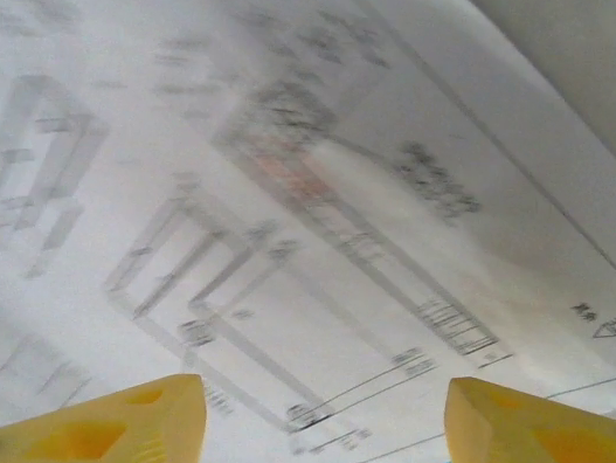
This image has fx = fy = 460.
Could you estimate how far the files at pixel 299,186 is from the camera (centimetres)? Say it as you would aloud.
Answer:
ten centimetres
depth check: the spot at 512,63 vs the spot at 103,64, which is farther
Answer:
the spot at 103,64
Which one is closer up, the spot at 67,380 or the spot at 365,401?
Answer:
the spot at 365,401
what depth is the spot at 304,331 at
In centimetres, please. Say it as you would aloud.
Answer:
twelve centimetres
Under 20 centimetres from the camera, the spot at 477,270? Yes or no?
Answer:
yes
The spot at 589,214 — depth (centimetres)? Say it as you would aloud.
Answer:
eight centimetres
